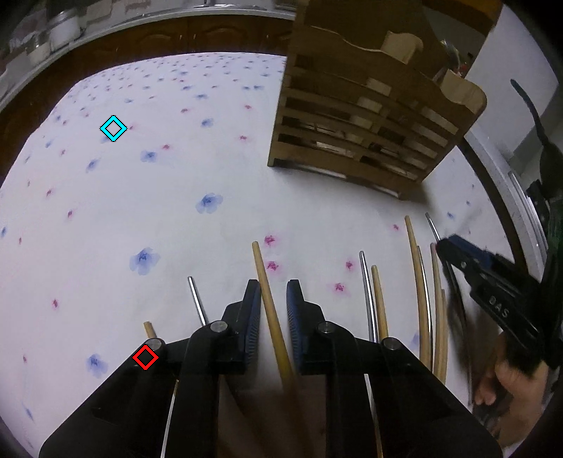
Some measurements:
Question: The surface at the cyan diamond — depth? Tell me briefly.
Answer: Around 0.170 meters.

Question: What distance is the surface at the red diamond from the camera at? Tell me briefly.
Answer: 0.061 meters or so.

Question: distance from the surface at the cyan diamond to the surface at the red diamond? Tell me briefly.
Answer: Just about 0.228 meters.

